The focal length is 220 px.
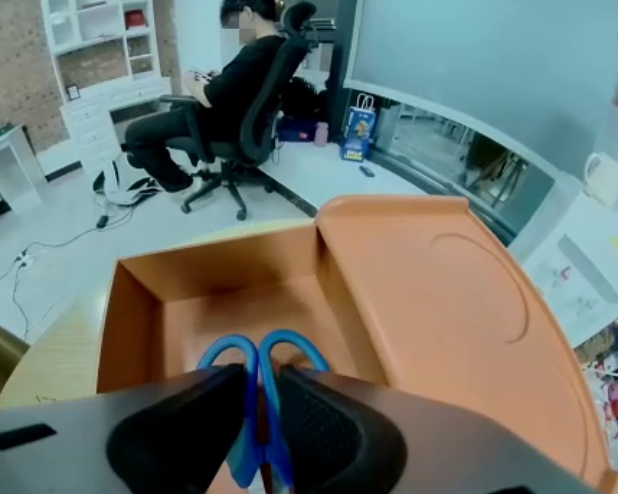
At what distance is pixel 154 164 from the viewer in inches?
39.45

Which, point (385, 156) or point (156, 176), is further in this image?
point (385, 156)

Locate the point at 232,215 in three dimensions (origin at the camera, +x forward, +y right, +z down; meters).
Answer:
(1.302, -0.474, -0.204)

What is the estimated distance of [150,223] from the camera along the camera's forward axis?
44.14 inches

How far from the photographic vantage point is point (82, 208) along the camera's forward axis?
1.09m

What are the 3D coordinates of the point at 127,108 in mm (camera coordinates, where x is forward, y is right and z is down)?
(1581, -1810, -1509)

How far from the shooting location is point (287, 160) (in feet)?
4.39

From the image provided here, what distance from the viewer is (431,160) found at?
1.22 m

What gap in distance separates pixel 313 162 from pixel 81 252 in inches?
58.60

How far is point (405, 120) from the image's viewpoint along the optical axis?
120.5 cm

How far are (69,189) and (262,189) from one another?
1.78 m

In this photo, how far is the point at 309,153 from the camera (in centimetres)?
126.7

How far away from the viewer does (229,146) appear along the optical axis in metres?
1.02

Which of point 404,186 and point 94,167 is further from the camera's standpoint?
point 94,167

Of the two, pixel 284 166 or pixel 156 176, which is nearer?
pixel 156 176

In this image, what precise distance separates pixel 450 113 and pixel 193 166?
1654 mm

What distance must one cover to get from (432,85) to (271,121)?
2.738 ft
